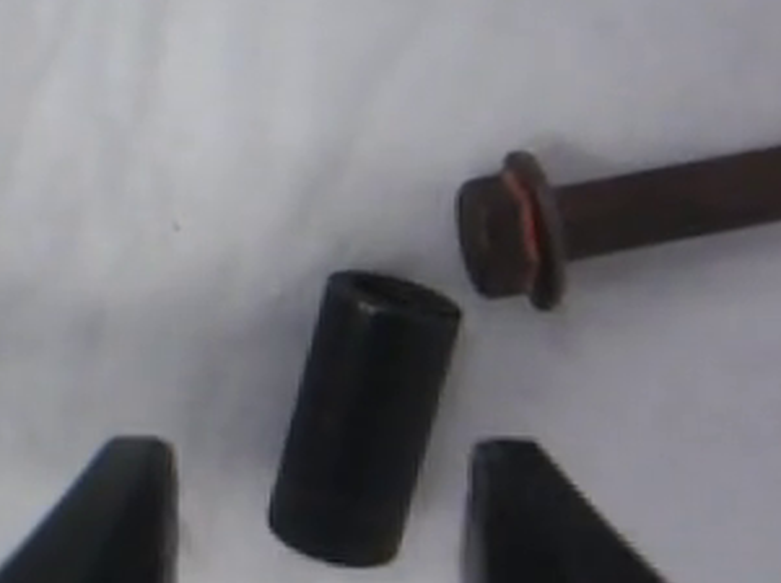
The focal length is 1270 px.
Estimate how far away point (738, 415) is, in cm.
18.1
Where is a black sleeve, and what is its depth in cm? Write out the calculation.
Pixel: (369, 421)
Opposite edges: (326, 559), (400, 279)
Size in pixels = sqrt((400 - 326)^2 + (559 - 279)^2) = 290 px
True size: about 3.8 cm
Distance = focal length * true size / size in pixels = 1270 * 3.8 / 290 = 16.6 cm
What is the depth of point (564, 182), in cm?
17.4
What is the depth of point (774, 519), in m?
0.184
